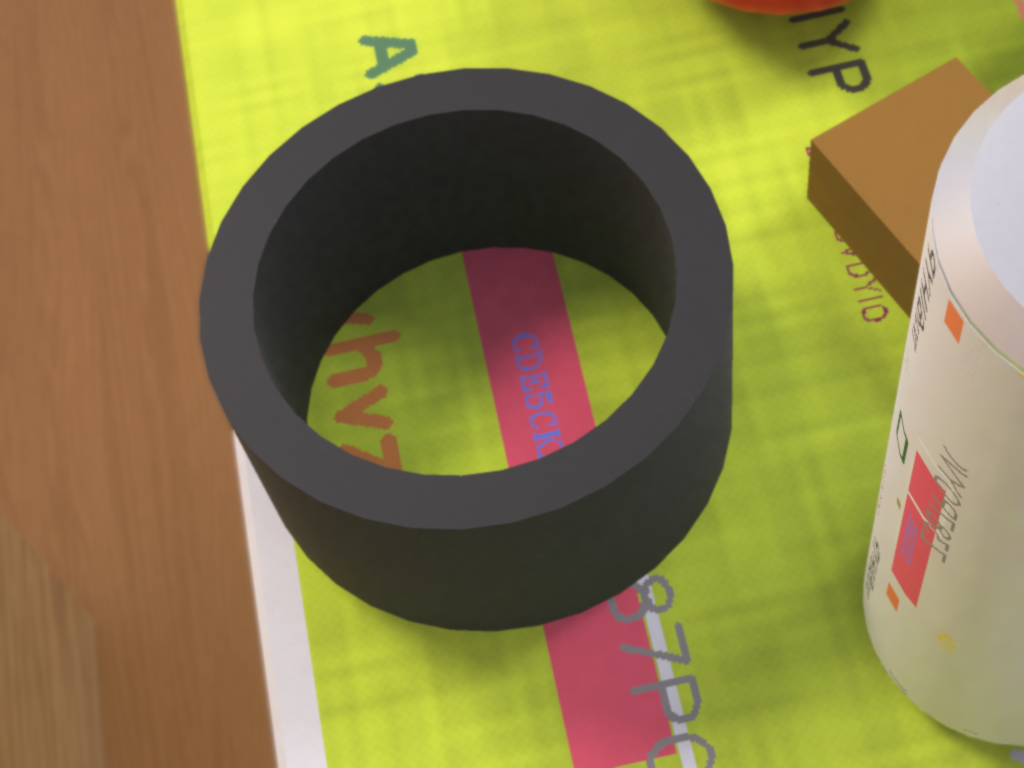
Looking through the camera, the surface at (681,493) is about 32.4 centimeters away.
A straight line from the surface at (358,287) to the surface at (553,474) would be 8.8 centimeters long.
For the surface at (358,287) versus the surface at (121,137), the deeper object is the surface at (121,137).
The estimated distance from the surface at (121,137) to the surface at (478,66) is 107.0 centimeters.
The distance from the camera to the surface at (890,380) is 35.4 centimeters.
The depth of the surface at (478,66) is 40.2 centimeters.
Comparing the surface at (553,474) with the surface at (903,325), the nearer to the camera is the surface at (553,474).
The segment joining the surface at (681,493) and the surface at (890,380) has a length of 5.7 centimeters.
